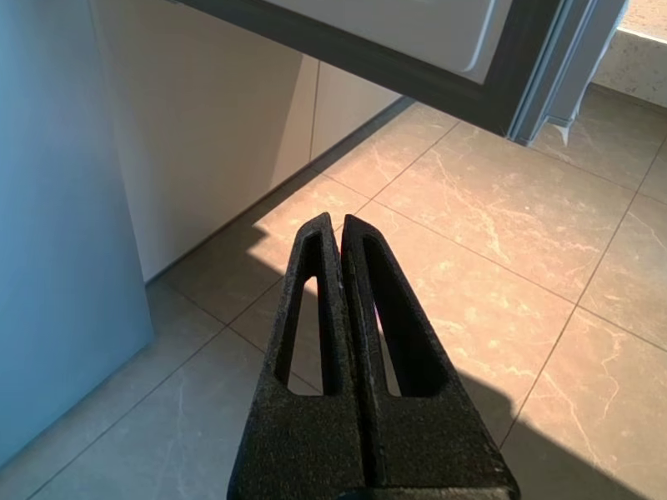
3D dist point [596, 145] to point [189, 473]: 169 centimeters.
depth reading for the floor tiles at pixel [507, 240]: 151 centimeters.
